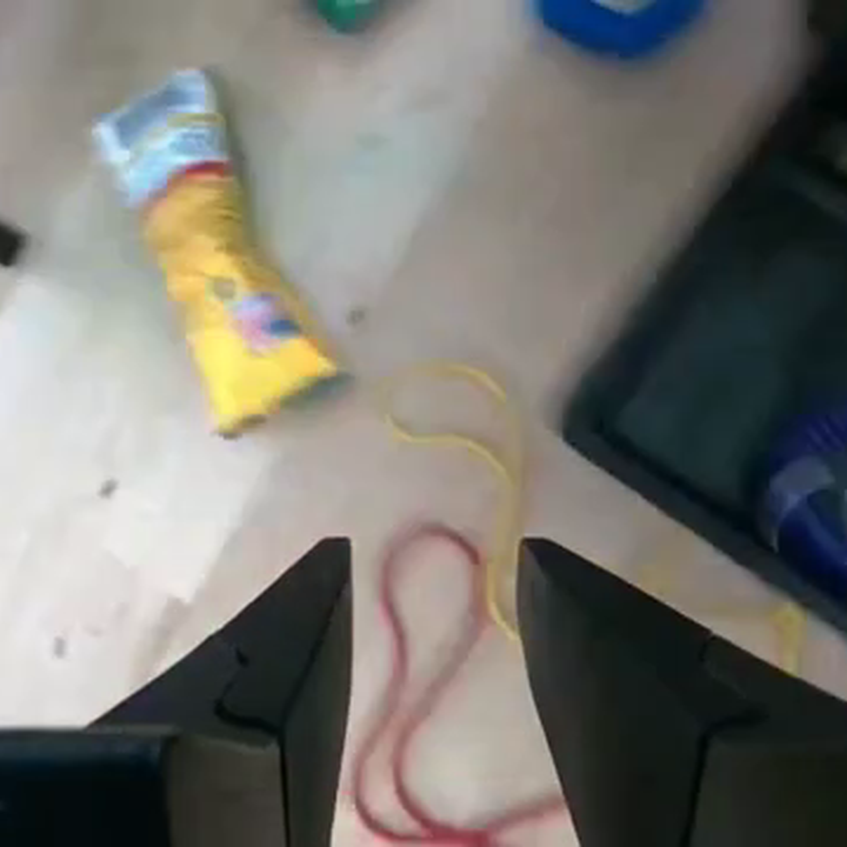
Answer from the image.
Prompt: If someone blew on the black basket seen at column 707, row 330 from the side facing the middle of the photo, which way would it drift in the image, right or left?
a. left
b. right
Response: b

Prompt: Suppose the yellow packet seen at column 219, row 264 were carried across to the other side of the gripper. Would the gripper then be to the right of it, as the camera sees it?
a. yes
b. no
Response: b

